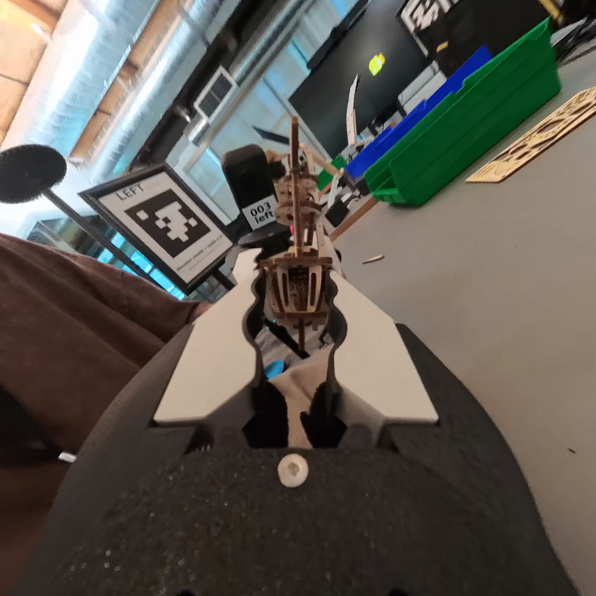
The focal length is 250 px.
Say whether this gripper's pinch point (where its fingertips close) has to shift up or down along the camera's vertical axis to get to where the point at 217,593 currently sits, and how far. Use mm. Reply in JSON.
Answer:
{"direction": "down", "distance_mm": 58}

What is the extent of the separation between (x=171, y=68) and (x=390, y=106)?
2.668m

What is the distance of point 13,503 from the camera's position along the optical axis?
192mm

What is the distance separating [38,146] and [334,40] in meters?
3.385

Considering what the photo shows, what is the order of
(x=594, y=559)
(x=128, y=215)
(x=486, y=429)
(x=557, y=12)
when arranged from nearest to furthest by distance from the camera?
1. (x=486, y=429)
2. (x=594, y=559)
3. (x=128, y=215)
4. (x=557, y=12)

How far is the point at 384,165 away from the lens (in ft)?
2.046

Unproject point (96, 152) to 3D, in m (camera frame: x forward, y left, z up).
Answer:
(3.092, 2.489, 1.798)

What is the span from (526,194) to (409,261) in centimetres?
13.7

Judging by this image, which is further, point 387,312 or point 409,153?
point 409,153

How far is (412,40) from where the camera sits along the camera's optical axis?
2.984 meters

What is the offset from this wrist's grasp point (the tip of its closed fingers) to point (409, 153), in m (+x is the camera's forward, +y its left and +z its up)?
(0.280, -0.193, 0.235)

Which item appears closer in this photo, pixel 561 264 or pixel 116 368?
pixel 561 264

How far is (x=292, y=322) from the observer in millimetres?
144

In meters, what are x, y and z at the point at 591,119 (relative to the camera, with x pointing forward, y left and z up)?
(0.289, -0.340, 0.207)

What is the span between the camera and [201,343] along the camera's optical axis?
0.085 m

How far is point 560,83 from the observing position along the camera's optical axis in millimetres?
400

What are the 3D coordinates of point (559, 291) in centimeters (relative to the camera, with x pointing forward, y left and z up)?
(16.9, -17.7, 0.4)

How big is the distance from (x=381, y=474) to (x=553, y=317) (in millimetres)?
187

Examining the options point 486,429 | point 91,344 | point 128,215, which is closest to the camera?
point 486,429

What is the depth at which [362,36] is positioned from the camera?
3.054m

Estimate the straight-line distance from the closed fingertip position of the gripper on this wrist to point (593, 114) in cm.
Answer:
42.1

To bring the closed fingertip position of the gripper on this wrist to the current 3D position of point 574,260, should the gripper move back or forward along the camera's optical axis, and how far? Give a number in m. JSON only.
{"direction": "forward", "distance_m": 0.026}

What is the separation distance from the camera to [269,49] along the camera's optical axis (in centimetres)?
381.4

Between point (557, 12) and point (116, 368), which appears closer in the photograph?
point (116, 368)

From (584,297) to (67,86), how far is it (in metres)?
3.501

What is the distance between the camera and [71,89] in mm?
2211

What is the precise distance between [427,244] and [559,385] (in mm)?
254
